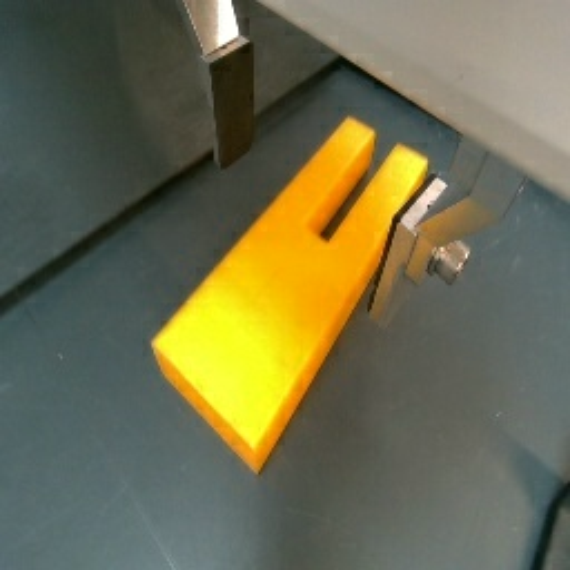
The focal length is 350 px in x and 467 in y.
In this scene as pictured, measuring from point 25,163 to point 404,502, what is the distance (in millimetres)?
195

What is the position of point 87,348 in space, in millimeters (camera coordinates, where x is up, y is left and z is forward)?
(-20, 85, 154)

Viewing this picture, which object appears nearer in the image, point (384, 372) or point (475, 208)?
point (475, 208)

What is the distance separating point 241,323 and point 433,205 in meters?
0.076

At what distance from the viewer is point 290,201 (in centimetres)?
17.2

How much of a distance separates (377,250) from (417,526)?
0.280ft

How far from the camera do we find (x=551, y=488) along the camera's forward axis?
13.0 cm

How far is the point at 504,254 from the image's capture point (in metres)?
0.186

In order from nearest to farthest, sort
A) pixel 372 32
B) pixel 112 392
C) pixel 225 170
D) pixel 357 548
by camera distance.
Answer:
pixel 372 32 < pixel 357 548 < pixel 112 392 < pixel 225 170

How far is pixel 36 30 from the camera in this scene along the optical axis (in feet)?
0.527

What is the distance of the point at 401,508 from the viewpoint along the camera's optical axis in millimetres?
126

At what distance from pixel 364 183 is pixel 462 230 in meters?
0.122

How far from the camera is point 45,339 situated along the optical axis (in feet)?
0.510

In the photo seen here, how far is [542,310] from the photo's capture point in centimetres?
16.9

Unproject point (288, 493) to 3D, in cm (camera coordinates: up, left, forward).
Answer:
(-5.7, -0.4, 12.8)

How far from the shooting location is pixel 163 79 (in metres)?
0.193

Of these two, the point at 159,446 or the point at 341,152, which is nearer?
the point at 159,446

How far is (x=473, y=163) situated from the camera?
86mm

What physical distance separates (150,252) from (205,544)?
0.359 feet

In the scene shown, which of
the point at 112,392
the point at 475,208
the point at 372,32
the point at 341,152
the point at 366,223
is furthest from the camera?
the point at 341,152

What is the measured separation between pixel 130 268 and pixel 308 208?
0.303 feet

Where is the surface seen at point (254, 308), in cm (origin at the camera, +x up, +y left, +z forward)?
(-0.6, 0.9, 14.1)

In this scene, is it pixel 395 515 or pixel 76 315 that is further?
pixel 76 315
